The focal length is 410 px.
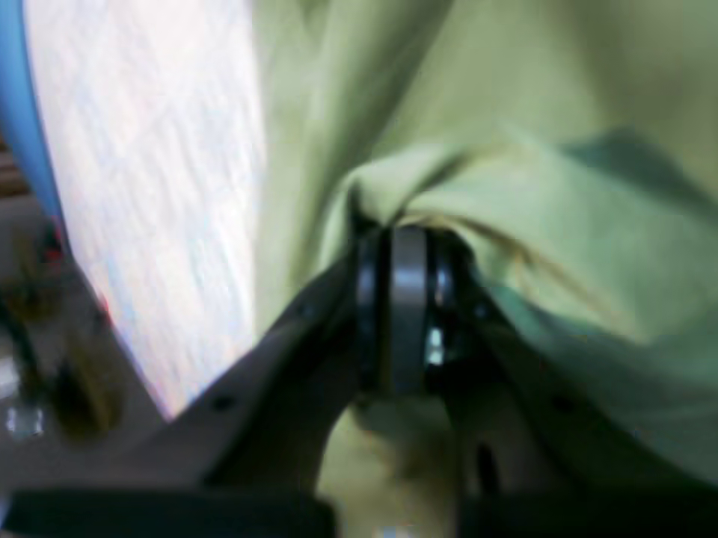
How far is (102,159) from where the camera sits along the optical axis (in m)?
0.579

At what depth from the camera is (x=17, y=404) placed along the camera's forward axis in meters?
2.384

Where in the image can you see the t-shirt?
[590,149]

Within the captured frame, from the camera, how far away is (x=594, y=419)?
0.057 m

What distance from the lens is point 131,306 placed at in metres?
0.702

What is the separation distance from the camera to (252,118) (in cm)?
26.5

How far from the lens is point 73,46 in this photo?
524 mm

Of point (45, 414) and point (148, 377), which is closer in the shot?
point (148, 377)

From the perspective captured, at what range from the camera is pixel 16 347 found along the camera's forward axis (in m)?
2.597

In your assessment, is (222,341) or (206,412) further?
(222,341)

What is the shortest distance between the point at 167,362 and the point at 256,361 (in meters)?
0.612

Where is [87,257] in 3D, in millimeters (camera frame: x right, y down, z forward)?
(-545, -23, 882)

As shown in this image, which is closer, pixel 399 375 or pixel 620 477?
pixel 620 477

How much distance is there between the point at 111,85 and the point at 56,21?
0.613 ft

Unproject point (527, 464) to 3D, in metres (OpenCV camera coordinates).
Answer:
(0.026, 0.030, 0.059)

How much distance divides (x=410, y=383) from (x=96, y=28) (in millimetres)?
522

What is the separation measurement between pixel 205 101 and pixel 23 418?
9.090 feet

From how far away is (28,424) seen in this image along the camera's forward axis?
7.562 ft
